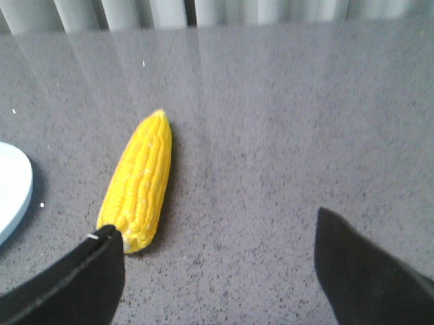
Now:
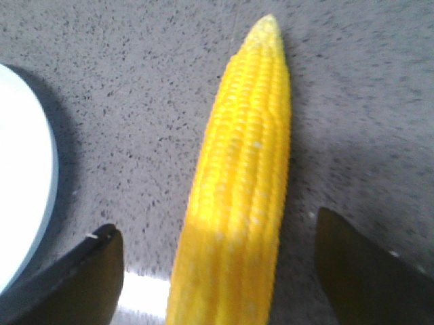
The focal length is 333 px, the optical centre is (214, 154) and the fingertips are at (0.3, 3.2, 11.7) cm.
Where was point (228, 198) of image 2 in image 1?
[133, 161]
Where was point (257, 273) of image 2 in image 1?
[147, 189]
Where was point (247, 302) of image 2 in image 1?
[141, 199]
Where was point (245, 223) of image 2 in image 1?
[142, 170]
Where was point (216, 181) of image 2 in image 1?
[128, 159]
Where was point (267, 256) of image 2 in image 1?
[154, 186]
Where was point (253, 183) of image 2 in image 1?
[147, 157]
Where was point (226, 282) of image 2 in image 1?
[130, 190]
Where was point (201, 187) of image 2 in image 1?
[120, 163]
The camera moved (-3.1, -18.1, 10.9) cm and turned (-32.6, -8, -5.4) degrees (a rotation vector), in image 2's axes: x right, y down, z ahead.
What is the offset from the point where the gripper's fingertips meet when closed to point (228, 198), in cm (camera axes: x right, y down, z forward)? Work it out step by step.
Match in image 1: (133, 161)
Lens distortion: small
With the camera's turn undone = (133, 161) rotated by (32.6, 8, 5.4) degrees = (182, -54)
Disparity in y = -54 - 198 = -252 px
Pixels from centre = -54 - 154 = -208 px
Depth = (focal length * move down - pixels from centre * move ahead) / disparity = (333 * (-18.1) - (-208) * 10.9) / (-252) = (-6027.3 - (-2267.2)) / (-252) = -3760.1 / (-252) = 14.9 cm
Right of the camera = (x - centre x) * depth / focal length = (228 - 214) * 14.9 / 333 = 0.6 cm
Down from the camera = (y - centre y) * depth / focal length = (198 - 154) * 14.9 / 333 = 2.0 cm
From the fingertips = (right, down, depth) - fingertips = (0.6, 2.0, 14.9) - (0.3, 3.2, 11.7) = (0.3, -1.2, 3.2) cm
Between the fingers? no
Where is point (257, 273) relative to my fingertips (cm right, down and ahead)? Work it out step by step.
Match in image 1: (147, 189)
Lens distortion: small
With the camera's turn undone = (147, 189) rotated by (32.6, 8, 5.4) degrees = (197, -17)
Disparity in y = -17 - 273 = -290 px
Pixels from centre = -17 - 154 = -171 px
Depth = (focal length * move down - pixels from centre * move ahead) / disparity = (333 * (-18.1) - (-171) * 10.9) / (-290) = (-6027.3 - (-1863.9)) / (-290) = -4163.4 / (-290) = 14.4 cm
Right of the camera = (x - centre x) * depth / focal length = (257 - 214) * 14.4 / 333 = 1.9 cm
Down from the camera = (y - centre y) * depth / focal length = (273 - 154) * 14.4 / 333 = 5.1 cm
From the fingertips = (right, down, depth) - fingertips = (1.9, 5.1, 14.4) - (0.3, 3.2, 11.7) = (1.6, 1.9, 2.7) cm
Between the fingers? no
